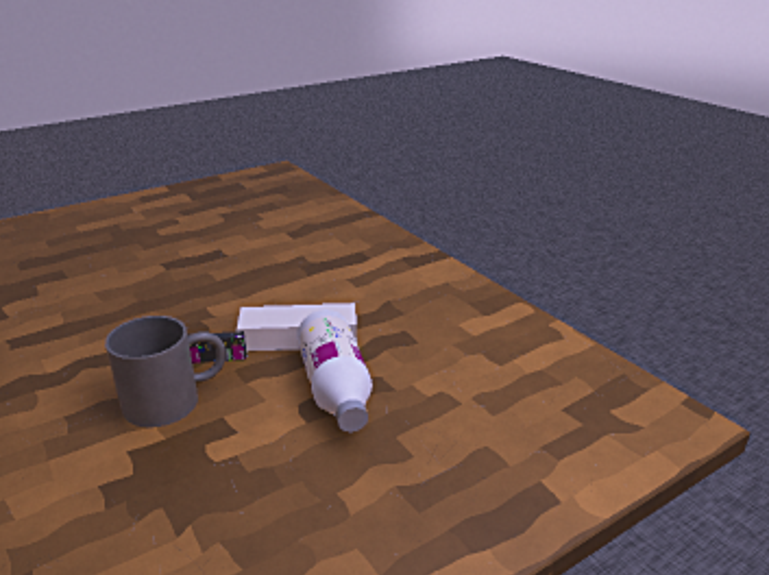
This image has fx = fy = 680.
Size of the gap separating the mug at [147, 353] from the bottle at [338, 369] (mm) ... 83 millimetres
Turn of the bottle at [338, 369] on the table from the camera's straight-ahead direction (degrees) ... 15 degrees
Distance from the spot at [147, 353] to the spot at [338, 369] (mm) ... 220 millimetres
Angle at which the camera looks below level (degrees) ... 29 degrees
